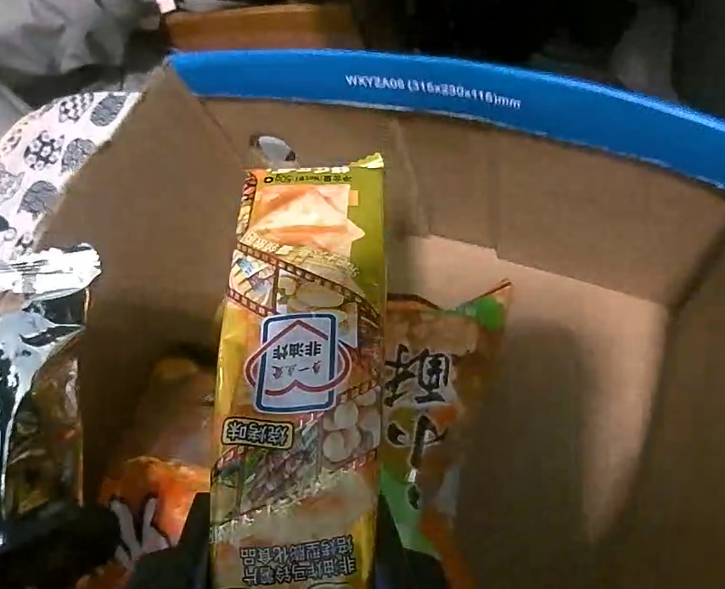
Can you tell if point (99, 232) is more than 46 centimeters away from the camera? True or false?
false
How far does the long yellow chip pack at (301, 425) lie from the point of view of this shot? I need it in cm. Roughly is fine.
10
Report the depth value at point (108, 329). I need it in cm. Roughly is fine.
20
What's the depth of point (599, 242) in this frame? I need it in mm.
192
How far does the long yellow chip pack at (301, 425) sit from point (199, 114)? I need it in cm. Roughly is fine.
17
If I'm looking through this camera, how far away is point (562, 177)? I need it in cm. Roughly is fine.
17
